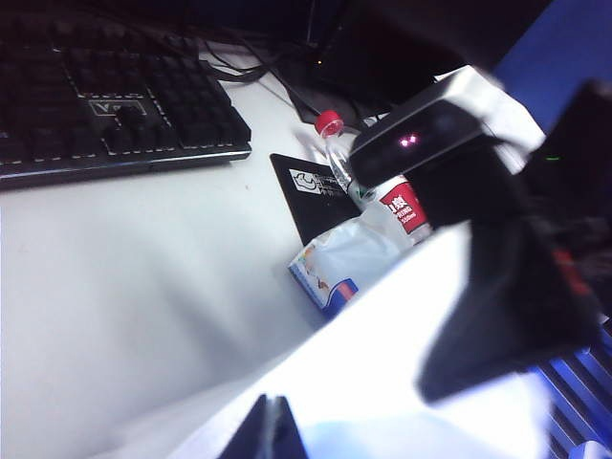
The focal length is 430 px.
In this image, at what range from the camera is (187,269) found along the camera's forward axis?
1.073ft

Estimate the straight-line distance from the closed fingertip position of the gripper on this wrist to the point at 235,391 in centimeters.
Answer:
20.8

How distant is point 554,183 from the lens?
204 millimetres

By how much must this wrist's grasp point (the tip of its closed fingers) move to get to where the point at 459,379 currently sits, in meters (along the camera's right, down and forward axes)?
(0.061, 0.015, 0.062)

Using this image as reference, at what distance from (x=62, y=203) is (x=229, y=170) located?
0.510ft

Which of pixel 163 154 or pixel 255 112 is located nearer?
pixel 163 154

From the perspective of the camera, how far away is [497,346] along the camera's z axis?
16.6 cm

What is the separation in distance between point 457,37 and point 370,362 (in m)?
0.59

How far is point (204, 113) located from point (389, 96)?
14.24 inches

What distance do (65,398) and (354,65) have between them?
50.4 cm

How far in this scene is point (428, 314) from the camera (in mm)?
168

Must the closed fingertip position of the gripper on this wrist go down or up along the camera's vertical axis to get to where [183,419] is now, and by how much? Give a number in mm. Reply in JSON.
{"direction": "down", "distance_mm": 74}

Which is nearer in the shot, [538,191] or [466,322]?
[466,322]

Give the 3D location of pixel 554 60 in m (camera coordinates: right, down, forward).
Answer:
(0.371, -0.263, 0.674)

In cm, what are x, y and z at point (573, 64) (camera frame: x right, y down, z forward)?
(39.4, -25.3, 66.3)

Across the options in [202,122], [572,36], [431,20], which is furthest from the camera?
[572,36]

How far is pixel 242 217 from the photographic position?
1.286 ft

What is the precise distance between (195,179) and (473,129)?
270 mm

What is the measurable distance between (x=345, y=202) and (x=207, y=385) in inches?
10.74

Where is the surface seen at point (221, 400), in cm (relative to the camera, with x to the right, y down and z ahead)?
(-5.9, 10.8, 27.8)

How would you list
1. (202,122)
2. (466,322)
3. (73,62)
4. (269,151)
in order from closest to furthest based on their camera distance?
(466,322), (73,62), (202,122), (269,151)

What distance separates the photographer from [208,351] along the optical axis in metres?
0.29

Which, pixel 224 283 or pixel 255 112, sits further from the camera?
pixel 255 112

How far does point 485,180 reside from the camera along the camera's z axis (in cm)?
19.9

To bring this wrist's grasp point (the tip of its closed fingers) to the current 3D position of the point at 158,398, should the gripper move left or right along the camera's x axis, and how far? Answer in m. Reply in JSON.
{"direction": "left", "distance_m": 0.083}

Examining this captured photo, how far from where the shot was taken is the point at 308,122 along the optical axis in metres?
0.56

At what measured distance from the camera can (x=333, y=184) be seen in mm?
504
